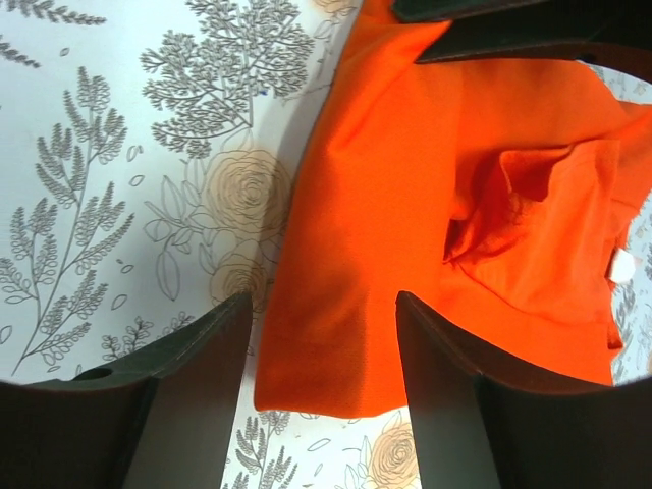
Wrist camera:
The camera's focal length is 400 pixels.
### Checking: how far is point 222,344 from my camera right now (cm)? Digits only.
10.8

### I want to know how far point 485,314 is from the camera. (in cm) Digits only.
23.3

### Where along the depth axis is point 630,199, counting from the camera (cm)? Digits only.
29.1

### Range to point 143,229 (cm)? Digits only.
15.7

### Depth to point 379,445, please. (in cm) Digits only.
22.4

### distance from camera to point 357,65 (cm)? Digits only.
16.4

